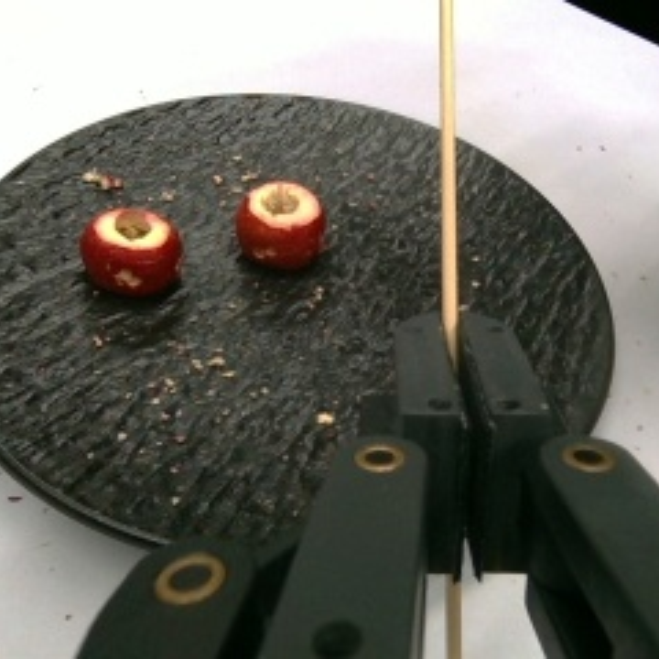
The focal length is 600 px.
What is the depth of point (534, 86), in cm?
36.9
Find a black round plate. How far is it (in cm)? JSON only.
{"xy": [163, 407], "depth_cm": 16.1}
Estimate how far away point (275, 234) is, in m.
0.197
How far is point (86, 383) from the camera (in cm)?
15.9
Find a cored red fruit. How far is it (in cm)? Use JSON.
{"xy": [130, 240], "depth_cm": 18.2}
